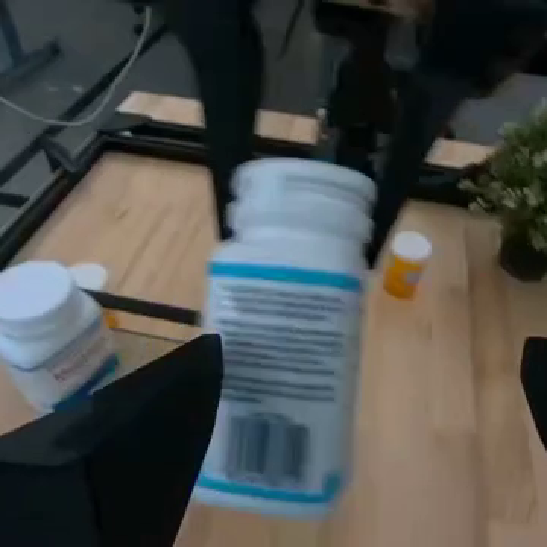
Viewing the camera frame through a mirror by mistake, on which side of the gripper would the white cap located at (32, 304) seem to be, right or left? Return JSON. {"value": "right"}
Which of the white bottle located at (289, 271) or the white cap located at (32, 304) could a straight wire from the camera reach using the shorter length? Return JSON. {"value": "the white bottle"}
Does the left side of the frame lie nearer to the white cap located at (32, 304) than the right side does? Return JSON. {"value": "yes"}
